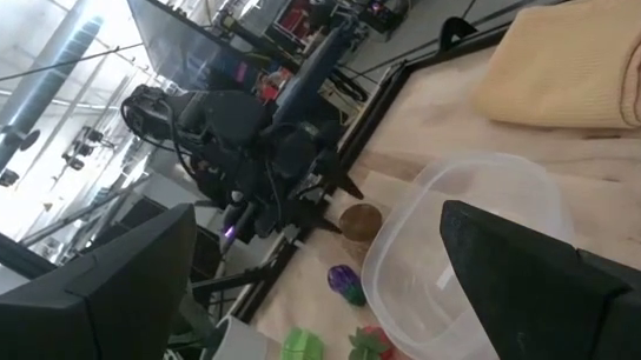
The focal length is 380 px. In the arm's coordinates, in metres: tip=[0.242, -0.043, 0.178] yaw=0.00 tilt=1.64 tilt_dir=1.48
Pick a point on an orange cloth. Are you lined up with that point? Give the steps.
Orange cloth: pixel (570, 78)
Where the gripper would land, going straight down: below the picture
Error right in the picture ≈ 0.163 m
Error up in the picture ≈ 0.228 m
Picture right, in the arm's axes = (cos(yaw), sin(yaw)) = (cos(0.00), sin(0.00)) = (1.000, 0.000)
Picture up, in the arm's axes = (-sin(yaw), cos(yaw)) = (0.000, 1.000)
Move = error right · picture right + error up · picture up = 0.163 · (1.000, 0.000) + 0.228 · (0.000, 1.000) = (0.163, 0.228) m
Goal = tip + move = (0.242, -0.043) + (0.163, 0.228) = (0.405, 0.185) m
Length of the move = √(0.163² + 0.228²) = 0.280 m
Lined up (within 0.02 m)? 0.280 ≥ 0.02, so no
